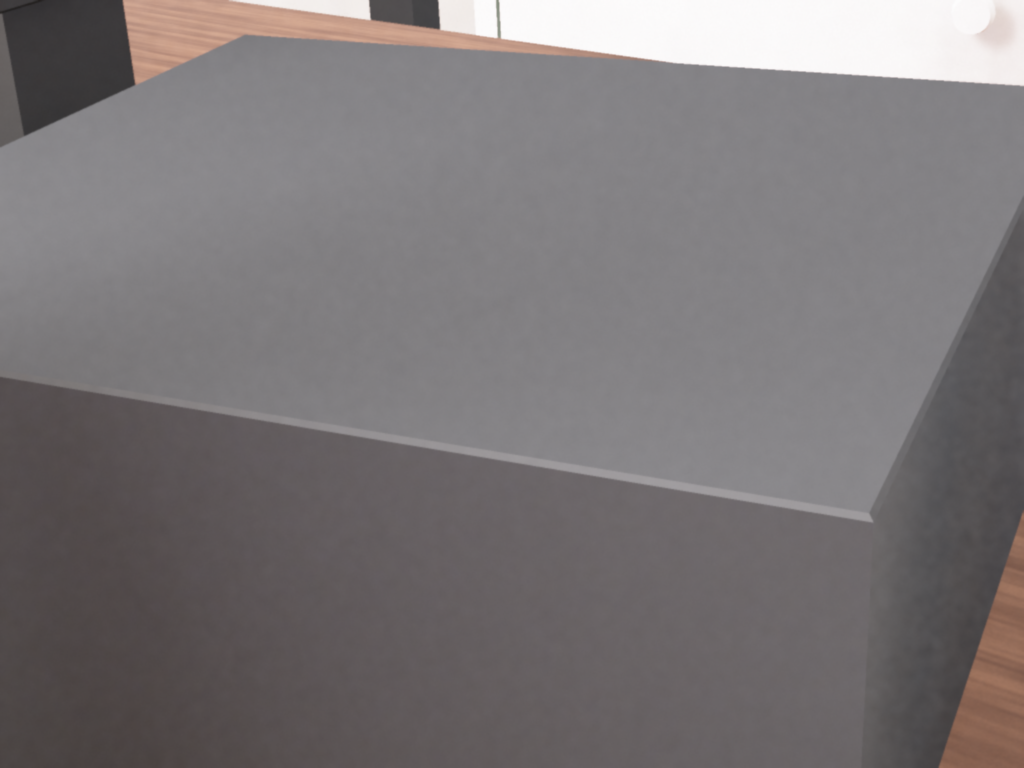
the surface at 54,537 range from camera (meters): 0.280
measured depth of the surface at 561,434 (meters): 0.241
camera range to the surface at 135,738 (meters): 0.293
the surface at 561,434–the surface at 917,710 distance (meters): 0.083
